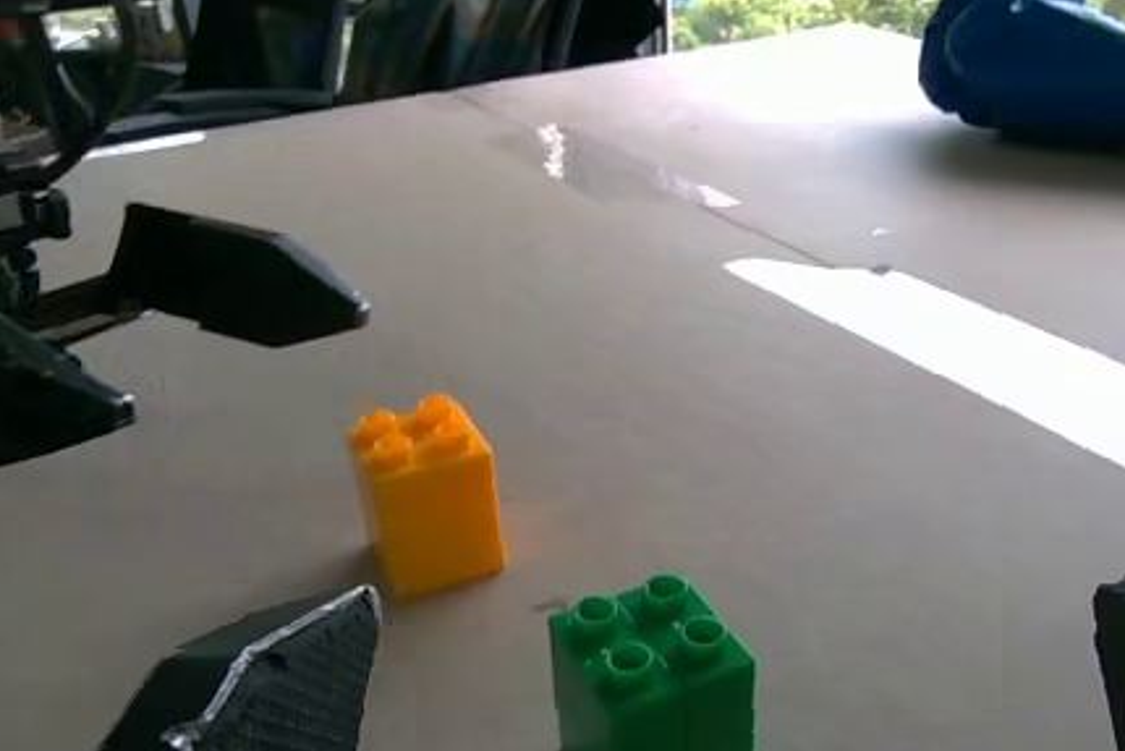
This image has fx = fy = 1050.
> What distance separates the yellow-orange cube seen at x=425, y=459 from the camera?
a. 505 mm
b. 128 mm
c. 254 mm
c
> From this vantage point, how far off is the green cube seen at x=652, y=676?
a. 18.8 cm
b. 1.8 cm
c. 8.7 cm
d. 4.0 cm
a
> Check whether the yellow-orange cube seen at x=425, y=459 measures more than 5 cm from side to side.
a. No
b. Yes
a
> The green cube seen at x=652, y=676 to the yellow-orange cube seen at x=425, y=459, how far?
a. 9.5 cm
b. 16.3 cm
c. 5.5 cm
a
